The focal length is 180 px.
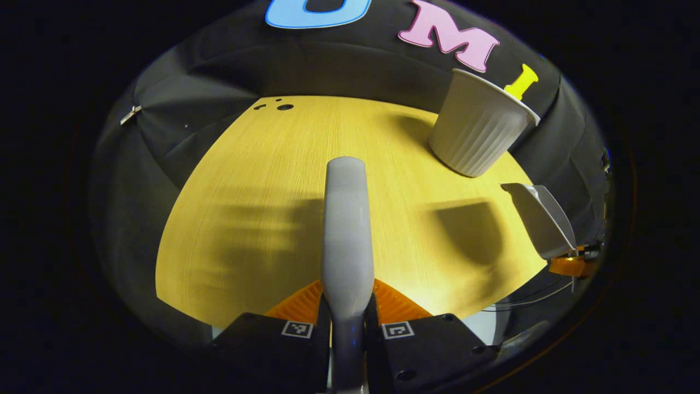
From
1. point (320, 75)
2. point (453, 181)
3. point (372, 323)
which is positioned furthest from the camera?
point (320, 75)

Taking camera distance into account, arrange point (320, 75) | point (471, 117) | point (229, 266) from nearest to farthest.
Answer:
point (229, 266), point (471, 117), point (320, 75)

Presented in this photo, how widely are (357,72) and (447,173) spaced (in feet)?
1.596

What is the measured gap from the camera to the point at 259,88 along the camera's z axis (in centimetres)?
48.2

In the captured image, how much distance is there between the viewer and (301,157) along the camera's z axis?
322 millimetres

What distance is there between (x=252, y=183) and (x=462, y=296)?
399 millimetres

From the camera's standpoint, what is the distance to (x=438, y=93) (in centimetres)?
48.5

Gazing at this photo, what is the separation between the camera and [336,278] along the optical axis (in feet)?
0.339

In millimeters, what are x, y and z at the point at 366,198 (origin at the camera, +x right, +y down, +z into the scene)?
(14, -1, 140)

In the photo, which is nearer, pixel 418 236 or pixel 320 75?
pixel 418 236

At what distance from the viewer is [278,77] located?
1.470 ft

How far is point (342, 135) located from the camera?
0.385 m

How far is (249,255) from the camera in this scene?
0.193m

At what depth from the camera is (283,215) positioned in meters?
0.238

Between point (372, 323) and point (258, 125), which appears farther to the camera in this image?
point (258, 125)

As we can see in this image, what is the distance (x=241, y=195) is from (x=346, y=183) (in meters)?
0.206

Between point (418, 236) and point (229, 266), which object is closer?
point (229, 266)

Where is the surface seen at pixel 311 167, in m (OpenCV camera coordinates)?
(-0.068, -0.066, 0.306)

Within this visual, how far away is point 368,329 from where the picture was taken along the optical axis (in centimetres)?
7.3

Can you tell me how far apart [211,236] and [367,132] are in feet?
1.364

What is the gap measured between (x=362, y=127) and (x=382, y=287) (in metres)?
0.426

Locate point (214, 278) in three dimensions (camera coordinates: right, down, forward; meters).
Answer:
(-0.181, 0.121, 0.160)
